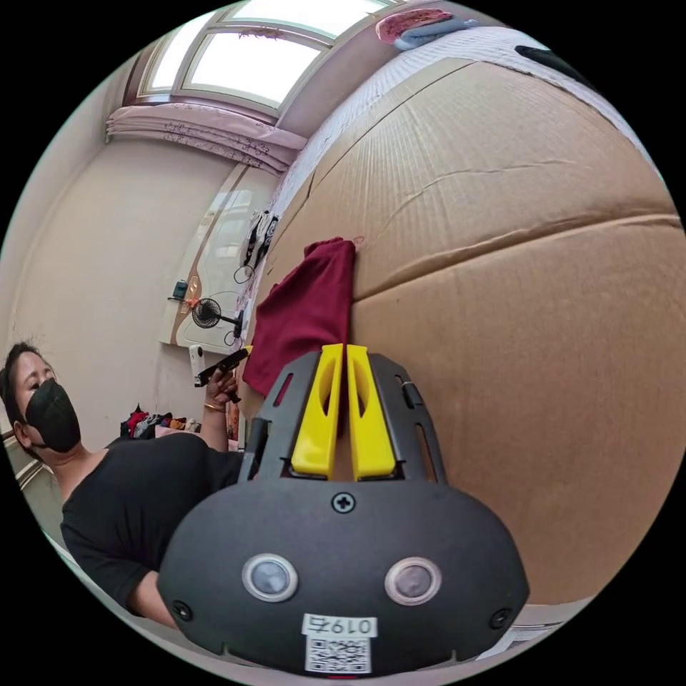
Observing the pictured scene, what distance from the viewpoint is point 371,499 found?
0.155 ft

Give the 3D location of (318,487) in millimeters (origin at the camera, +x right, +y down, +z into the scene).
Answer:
(-6, 39, 50)

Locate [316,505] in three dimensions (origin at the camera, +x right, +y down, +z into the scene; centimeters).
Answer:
(-0.7, 4.2, 4.6)

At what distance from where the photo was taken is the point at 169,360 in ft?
6.675

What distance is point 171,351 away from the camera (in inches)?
81.05

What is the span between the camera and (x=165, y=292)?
203.3cm

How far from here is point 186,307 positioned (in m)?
2.101

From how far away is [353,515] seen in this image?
0.044 m

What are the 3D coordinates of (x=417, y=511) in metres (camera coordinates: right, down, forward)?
(0.022, 0.045, 0.044)

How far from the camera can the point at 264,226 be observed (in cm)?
146.8

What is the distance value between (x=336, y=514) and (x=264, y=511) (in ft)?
0.067

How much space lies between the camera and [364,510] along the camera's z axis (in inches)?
1.77

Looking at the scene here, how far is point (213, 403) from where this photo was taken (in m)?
0.662
